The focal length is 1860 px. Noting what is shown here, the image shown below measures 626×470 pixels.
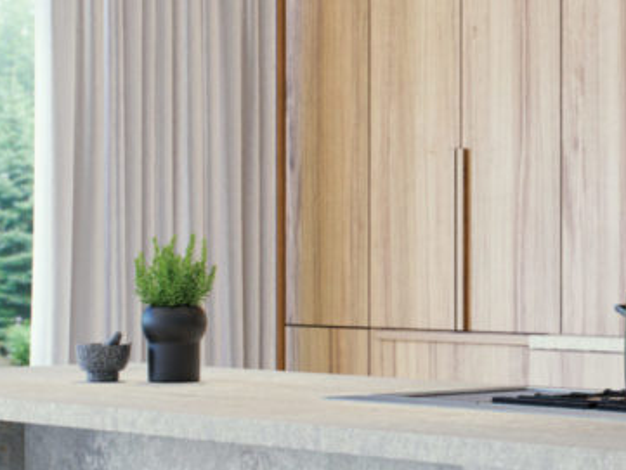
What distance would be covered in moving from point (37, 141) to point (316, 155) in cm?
107

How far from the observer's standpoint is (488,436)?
2.62m

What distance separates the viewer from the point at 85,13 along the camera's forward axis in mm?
6810

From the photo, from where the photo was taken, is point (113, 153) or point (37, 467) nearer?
point (37, 467)

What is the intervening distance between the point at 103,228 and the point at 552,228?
167cm

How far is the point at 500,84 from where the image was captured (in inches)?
251

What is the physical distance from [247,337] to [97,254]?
2.24ft

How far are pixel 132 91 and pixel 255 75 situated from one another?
1.72 ft

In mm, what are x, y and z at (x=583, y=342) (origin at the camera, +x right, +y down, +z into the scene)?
(865, 345, 5920)

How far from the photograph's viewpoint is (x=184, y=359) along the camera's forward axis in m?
3.97

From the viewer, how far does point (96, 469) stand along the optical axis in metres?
4.07

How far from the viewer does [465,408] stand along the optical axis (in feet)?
10.1

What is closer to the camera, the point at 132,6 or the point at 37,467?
the point at 37,467

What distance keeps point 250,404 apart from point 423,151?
350 centimetres

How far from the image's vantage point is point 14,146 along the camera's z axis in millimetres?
10309

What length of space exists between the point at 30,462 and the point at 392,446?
168 cm

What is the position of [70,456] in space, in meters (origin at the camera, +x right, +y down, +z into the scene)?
(-0.52, 0.48, 4.13)

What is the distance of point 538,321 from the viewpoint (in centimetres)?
623

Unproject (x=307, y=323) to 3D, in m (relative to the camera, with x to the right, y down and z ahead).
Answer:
(-0.02, 0.34, 7.14)

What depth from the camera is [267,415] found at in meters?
3.01
